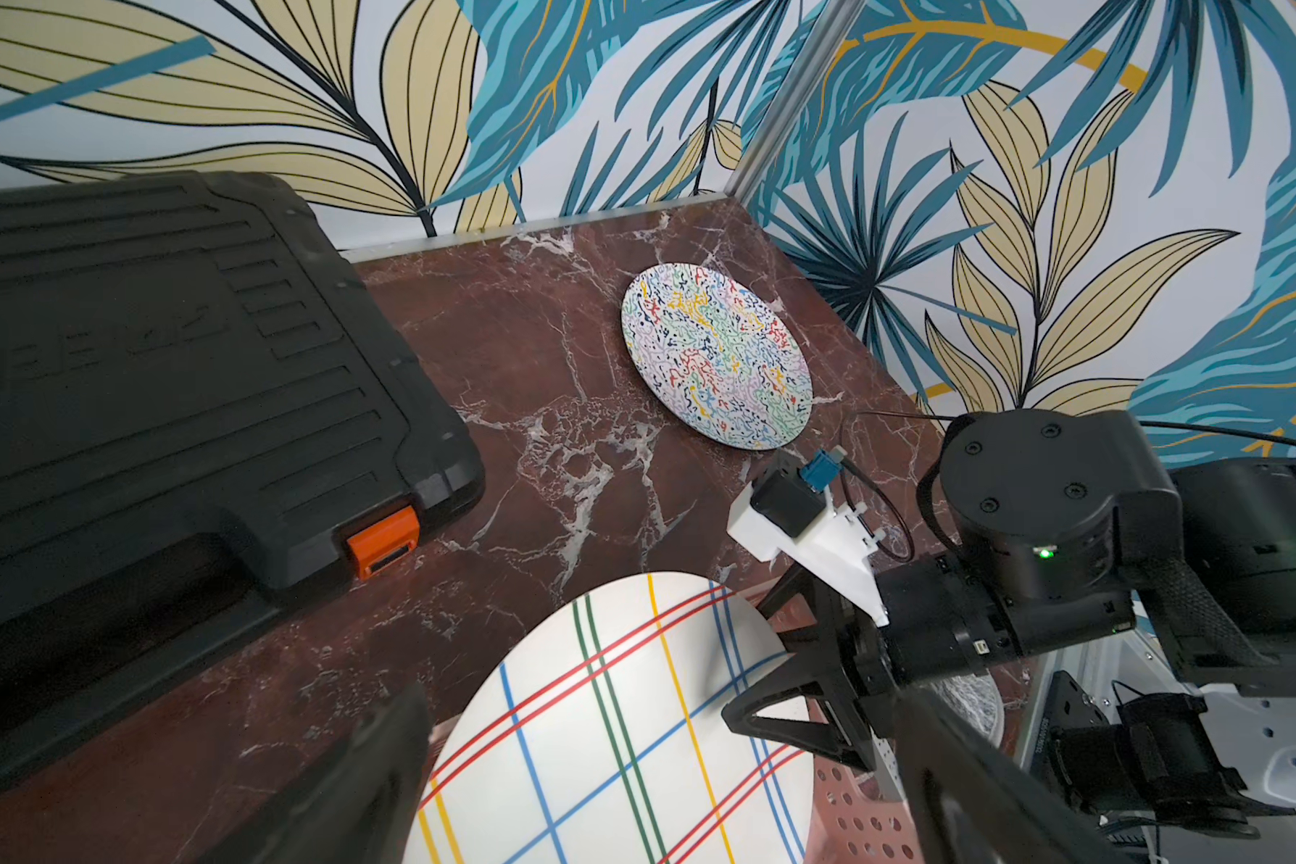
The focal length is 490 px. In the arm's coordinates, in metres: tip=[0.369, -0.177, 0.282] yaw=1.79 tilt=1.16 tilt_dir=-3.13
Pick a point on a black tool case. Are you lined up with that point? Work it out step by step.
Black tool case: pixel (207, 421)
Where the gripper would land if it went straight down: (493, 776)
Gap right in the image ≈ -0.174 m
Gap up in the image ≈ 0.141 m
Image right, in the arm's axes = (cos(yaw), sin(yaw)) = (cos(1.79), sin(1.79)) = (-0.217, 0.976)
Image up, in the arm's axes = (-sin(yaw), cos(yaw)) = (-0.976, -0.217)
Move = gap right * image right + gap up * image up = -0.174 * (-0.217, 0.976) + 0.141 * (-0.976, -0.217) = (-0.100, -0.200) m
New position = tip + move = (0.369, -0.177) + (-0.100, -0.200) = (0.269, -0.377) m
Distance to move = sqrt((-0.100)^2 + (-0.200)^2) = 0.224 m
Lined up (within 0.02 m)? 0.224 >= 0.02, so no
